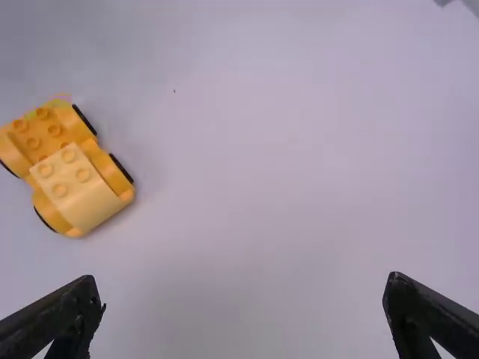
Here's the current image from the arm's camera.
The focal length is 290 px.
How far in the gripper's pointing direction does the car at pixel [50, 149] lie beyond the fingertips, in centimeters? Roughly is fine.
12cm

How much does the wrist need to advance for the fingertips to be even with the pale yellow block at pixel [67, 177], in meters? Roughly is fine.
0.10m

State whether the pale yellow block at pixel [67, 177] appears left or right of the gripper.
left

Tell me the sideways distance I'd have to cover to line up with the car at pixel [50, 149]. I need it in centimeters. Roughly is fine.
left 13cm

